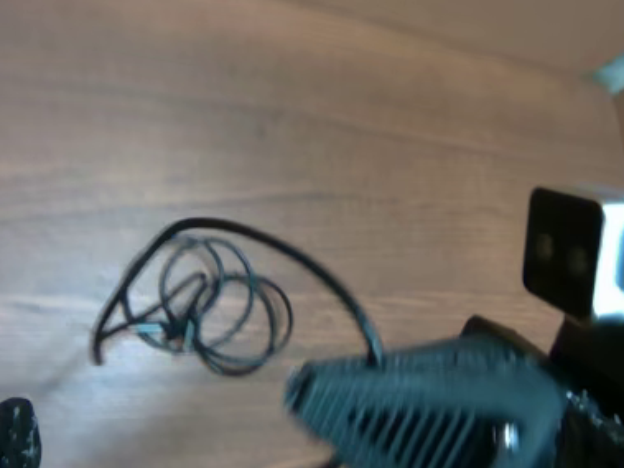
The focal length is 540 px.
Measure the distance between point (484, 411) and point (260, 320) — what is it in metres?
0.394

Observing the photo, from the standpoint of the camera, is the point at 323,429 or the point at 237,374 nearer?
the point at 323,429

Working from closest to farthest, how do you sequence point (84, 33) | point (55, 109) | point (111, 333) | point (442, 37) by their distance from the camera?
1. point (111, 333)
2. point (55, 109)
3. point (84, 33)
4. point (442, 37)

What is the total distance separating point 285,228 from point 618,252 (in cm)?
43.6

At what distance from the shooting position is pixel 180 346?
0.496 m

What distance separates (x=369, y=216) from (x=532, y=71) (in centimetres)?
44.1

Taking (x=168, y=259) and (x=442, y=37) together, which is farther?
(x=442, y=37)

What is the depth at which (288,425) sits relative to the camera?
524 mm

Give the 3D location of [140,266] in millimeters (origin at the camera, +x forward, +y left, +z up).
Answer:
(501, 161, -30)

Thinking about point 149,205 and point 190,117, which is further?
point 190,117

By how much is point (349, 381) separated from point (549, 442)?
0.064m

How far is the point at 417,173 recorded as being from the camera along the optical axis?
69.3 cm

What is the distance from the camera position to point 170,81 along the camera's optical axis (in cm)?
56.8

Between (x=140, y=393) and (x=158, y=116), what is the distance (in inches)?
10.81

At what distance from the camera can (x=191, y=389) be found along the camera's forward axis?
49.1 cm

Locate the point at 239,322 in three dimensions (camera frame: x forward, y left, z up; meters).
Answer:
(0.529, 0.072, -0.087)

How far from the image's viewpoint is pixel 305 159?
2.033 ft

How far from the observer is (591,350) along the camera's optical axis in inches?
7.48

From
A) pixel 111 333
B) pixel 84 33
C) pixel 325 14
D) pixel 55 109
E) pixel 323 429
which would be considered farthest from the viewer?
pixel 325 14

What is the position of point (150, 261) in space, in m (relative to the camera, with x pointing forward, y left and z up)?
(0.506, 0.153, -0.026)

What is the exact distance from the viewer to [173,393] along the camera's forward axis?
1.586 ft

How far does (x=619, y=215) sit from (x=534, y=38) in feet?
2.476

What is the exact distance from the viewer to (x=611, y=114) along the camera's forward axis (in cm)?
94.2
